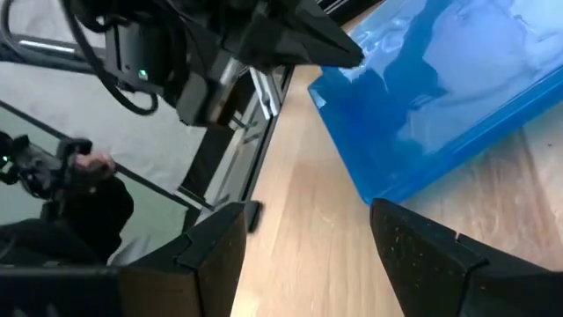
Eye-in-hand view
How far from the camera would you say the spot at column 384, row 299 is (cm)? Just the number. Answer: 11.8
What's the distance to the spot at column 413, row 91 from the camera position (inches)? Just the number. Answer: 6.5
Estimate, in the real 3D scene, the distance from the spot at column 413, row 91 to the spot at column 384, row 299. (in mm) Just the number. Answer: 115
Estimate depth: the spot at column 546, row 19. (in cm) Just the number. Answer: 13.4
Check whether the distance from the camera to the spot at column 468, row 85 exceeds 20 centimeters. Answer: No.
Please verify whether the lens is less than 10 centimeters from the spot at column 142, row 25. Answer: No.
